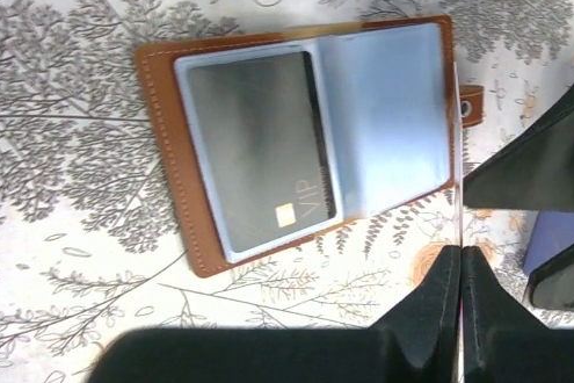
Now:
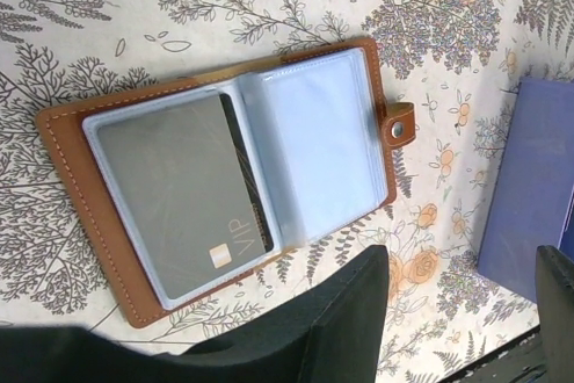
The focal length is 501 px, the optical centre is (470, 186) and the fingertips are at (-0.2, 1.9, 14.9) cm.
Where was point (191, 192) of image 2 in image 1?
[265, 147]
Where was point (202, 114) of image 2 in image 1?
[284, 69]
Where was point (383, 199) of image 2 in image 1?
[443, 181]
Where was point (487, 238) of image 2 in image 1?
[535, 236]
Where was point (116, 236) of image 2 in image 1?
[192, 181]
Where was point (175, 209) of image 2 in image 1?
[249, 161]
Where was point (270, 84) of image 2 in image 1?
[350, 47]
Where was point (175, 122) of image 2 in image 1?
[259, 74]
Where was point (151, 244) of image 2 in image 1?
[223, 194]
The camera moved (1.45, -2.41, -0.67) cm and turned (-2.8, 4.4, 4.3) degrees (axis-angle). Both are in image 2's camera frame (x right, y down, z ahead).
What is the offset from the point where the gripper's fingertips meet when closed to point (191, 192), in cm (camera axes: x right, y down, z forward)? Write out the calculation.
In image 1: (265, 147)
Lens distortion: small
Corrected for the turn = (265, 147) rotated by (2.8, -4.4, -4.3) degrees = (214, 138)
Disparity in y = 138 - 192 = -54 px
Pixels from centre = 138 - 186 = -48 px
Depth = (focal length · move down - pixels from centre · move ahead) / disparity = (501 · (-2.41) - (-48) · (-0.67)) / (-54) = (-1207.41 - 32.16) / (-54) = -1239.57 / (-54) = 23.0 cm
Right of the camera ≈ -13.0 cm
Down from the camera ≈ 0.3 cm
From the fingertips = (right, down, depth) - fingertips = (-13.0, 0.3, 23.0) - (-0.2, 1.9, 14.9) = (-12.8, -1.6, 8.1) cm
Would the fingertips close on that exact spot? no
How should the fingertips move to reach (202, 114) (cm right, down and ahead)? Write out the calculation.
In image 1: (284, 69)
Lens distortion: small
Corrected for the turn = (284, 69) rotated by (2.8, -4.4, -4.3) degrees = (227, 55)
Disparity in y = 55 - 114 = -59 px
Pixels from centre = 55 - 186 = -131 px
Depth = (focal length · move down - pixels from centre · move ahead) / disparity = (501 · (-2.41) - (-131) · (-0.67)) / (-59) = (-1207.41 - 87.77) / (-59) = -1295.18 / (-59) = 22.0 cm
Right of the camera = (x - centre x) · depth / focal length = (202 - 470) · 22.0 / 501 = -11.8 cm
Down from the camera = (y - centre y) · depth / focal length = (114 - 186) · 22.0 / 501 = -3.2 cm
From the fingertips = (right, down, depth) - fingertips = (-11.8, -3.2, 22.0) - (-0.2, 1.9, 14.9) = (-11.6, -5.1, 7.1) cm
Would the fingertips close on that exact spot? no
